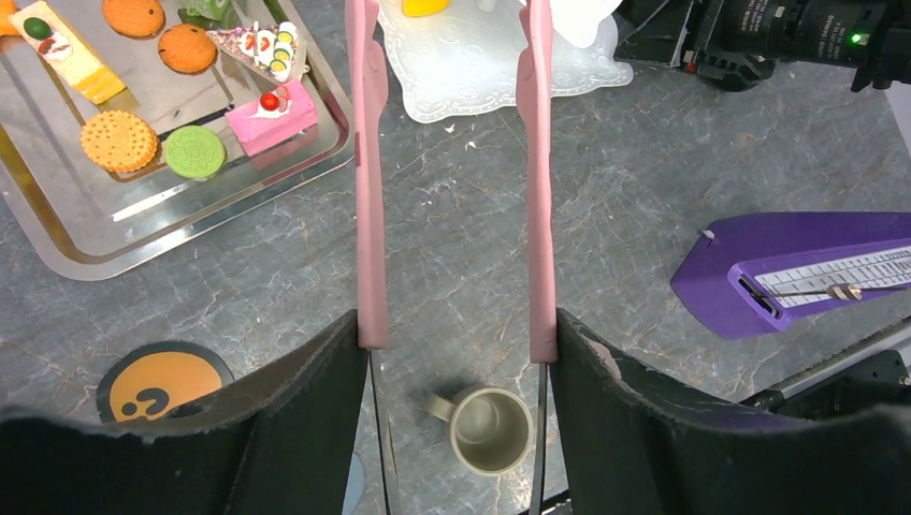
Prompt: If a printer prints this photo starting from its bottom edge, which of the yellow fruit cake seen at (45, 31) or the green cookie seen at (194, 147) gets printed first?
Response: The green cookie.

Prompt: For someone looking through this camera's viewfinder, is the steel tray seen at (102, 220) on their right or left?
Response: Left.

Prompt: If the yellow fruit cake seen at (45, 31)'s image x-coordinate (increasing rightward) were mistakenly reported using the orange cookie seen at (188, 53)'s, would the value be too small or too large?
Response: Too large.

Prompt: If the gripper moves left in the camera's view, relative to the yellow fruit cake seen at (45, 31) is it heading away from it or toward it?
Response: Toward it.

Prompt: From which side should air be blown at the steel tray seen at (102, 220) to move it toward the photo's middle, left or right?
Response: Left.

